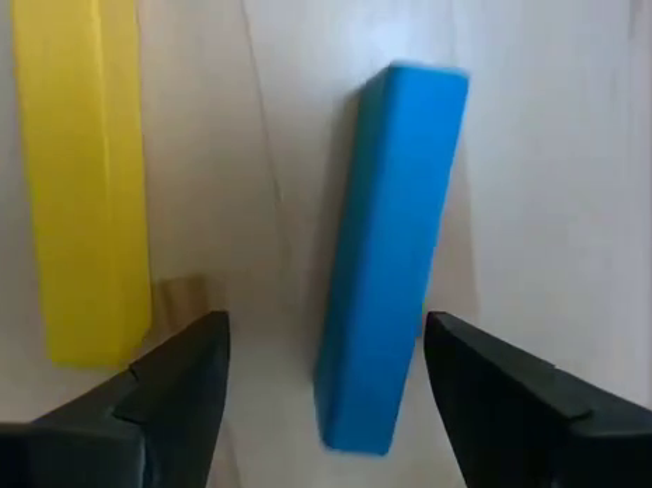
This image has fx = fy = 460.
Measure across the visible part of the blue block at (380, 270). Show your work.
Real span ~ 7.3 cm
Endpoints: (347, 451), (418, 68)
Span in the image = sqrt((418 - 347)**2 + (451 - 68)**2) = 390 px
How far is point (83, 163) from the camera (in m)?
0.078
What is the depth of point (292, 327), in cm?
11.2
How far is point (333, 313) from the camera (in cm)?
10.0
